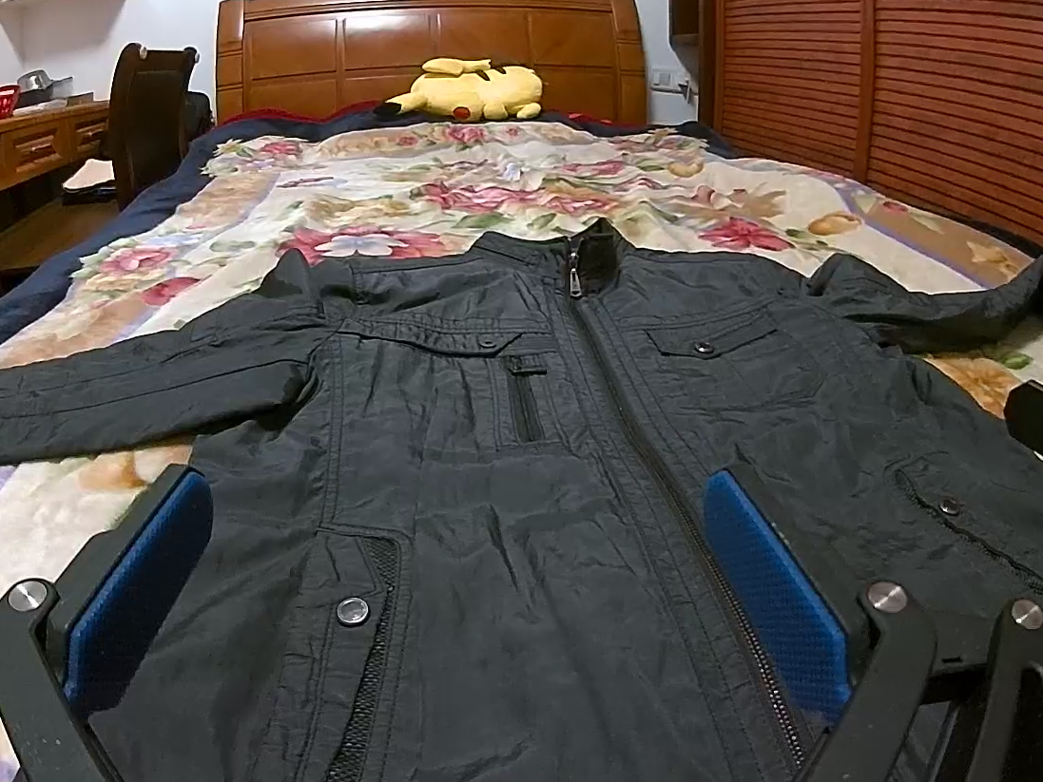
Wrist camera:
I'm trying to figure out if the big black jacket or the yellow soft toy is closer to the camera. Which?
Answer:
the big black jacket
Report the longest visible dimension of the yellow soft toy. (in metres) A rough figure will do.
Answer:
0.4 m
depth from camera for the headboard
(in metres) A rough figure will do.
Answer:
1.6 m
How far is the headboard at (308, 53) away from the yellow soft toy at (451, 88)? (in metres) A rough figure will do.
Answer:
0.5 m
